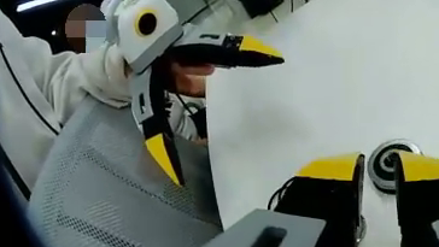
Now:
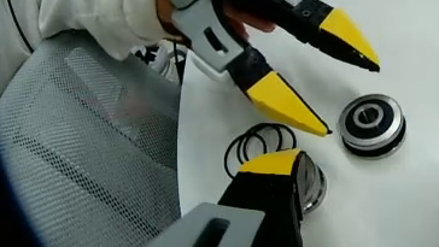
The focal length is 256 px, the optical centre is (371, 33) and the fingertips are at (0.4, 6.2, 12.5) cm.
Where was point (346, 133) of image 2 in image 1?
[375, 176]
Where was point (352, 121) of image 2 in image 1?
[379, 165]
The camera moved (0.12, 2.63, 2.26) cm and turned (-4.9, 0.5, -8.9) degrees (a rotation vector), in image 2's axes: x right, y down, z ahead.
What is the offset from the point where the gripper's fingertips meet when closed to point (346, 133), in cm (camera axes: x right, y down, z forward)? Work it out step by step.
Same point in image 1: (375, 176)
Lens distortion: too large to triangulate
Depth by eye ~ 14.8 cm
Right of the camera ~ -1.5 cm
Down from the camera ~ 6.1 cm
Offset = (right, down, depth) - fingertips = (-1.5, 6.1, 14.8) - (0.4, 6.2, 12.5) = (-1.9, -0.1, 2.3) cm
Between the fingers? no
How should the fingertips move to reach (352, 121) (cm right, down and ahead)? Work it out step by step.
Same point in image 1: (379, 165)
Lens distortion: too large to triangulate
Depth by eye ~ 15.4 cm
Right of the camera ~ -1.2 cm
Down from the camera ~ 5.5 cm
Offset = (right, down, depth) - fingertips = (-1.2, 5.5, 15.4) - (0.4, 6.2, 12.5) = (-1.6, -0.7, 2.9) cm
Between the fingers? no
